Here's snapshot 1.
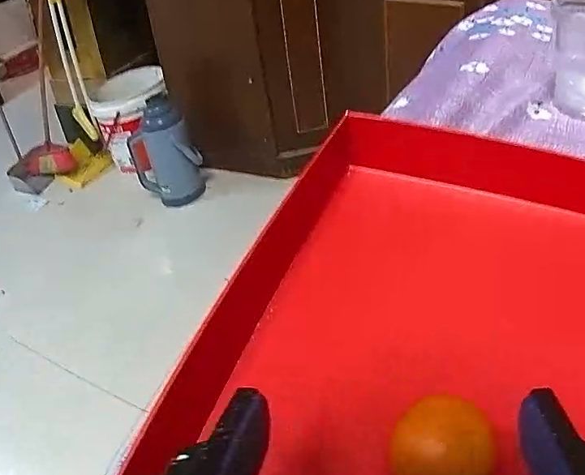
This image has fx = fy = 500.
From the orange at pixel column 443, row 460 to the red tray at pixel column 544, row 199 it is 162 mm.
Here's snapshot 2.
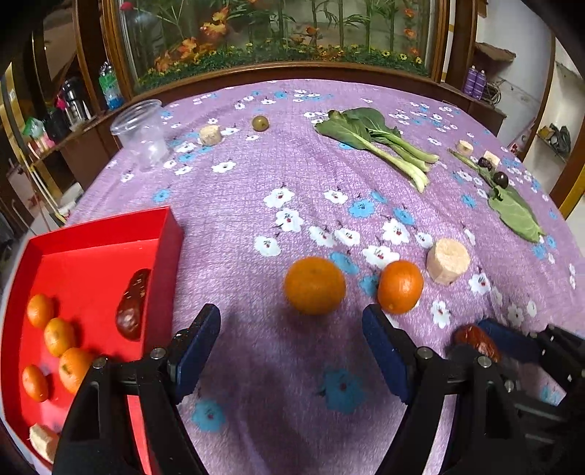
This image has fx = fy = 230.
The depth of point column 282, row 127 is 291 mm.
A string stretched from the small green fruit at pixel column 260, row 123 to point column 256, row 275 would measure 230 mm.
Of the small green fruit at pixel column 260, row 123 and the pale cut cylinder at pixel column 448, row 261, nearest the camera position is the pale cut cylinder.
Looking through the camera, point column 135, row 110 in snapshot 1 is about 1622 mm away.
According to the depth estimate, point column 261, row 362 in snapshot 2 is 119 mm from the camera.
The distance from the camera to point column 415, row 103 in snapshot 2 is 404 mm.
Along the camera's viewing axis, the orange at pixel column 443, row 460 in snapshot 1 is 125 mm out.
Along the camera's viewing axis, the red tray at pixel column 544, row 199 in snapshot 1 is 233 mm out.
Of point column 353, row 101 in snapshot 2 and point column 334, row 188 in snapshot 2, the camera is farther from point column 353, row 101 in snapshot 2.
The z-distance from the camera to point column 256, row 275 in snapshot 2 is 154 mm.
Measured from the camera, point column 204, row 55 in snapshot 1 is 1476 mm away.
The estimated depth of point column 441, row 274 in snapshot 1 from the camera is 209 mm.
